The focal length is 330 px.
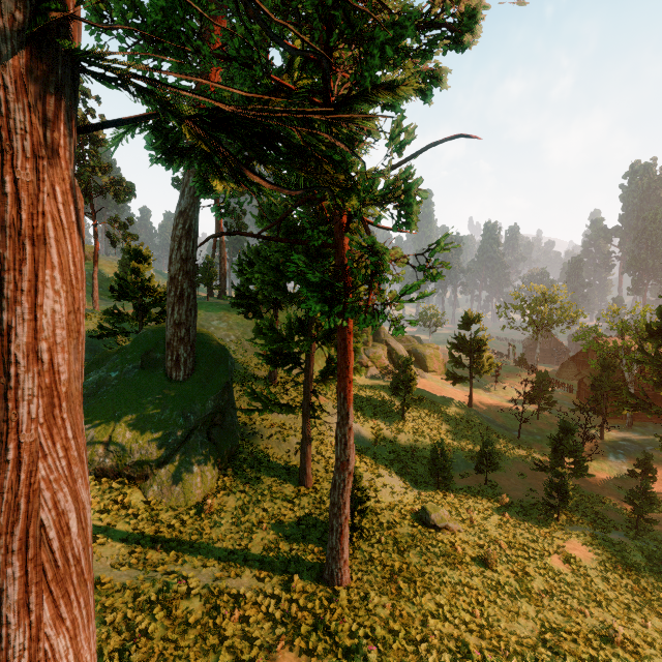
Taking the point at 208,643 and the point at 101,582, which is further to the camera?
the point at 101,582

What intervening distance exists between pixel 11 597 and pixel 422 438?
29.2 m

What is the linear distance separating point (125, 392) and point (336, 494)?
11.9 m

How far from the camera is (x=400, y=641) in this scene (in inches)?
400

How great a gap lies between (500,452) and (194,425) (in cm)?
2786

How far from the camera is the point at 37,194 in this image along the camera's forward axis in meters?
4.28

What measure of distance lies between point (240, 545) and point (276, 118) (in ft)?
49.4

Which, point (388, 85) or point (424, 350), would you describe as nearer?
point (388, 85)

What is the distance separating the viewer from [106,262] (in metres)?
61.9

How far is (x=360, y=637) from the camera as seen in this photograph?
999 cm

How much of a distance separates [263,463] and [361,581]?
334 inches

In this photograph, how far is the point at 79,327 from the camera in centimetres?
493

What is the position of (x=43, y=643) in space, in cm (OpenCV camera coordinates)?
(-395, 431, 456)

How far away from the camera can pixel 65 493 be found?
476 centimetres

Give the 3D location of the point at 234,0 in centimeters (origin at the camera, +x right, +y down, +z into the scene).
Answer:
(-186, -637, 638)

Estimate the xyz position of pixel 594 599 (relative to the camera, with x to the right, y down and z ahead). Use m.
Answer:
(11.82, 12.06, 14.87)

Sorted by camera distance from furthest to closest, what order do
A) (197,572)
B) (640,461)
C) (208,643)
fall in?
1. (640,461)
2. (197,572)
3. (208,643)

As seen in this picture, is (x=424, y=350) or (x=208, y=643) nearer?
(x=208, y=643)

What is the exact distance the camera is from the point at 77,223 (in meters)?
4.80

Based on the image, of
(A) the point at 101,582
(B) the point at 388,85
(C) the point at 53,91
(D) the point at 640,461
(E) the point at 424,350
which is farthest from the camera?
(E) the point at 424,350

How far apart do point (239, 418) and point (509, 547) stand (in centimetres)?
1760

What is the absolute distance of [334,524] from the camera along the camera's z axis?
12.5 meters

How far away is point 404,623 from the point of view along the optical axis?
1105cm
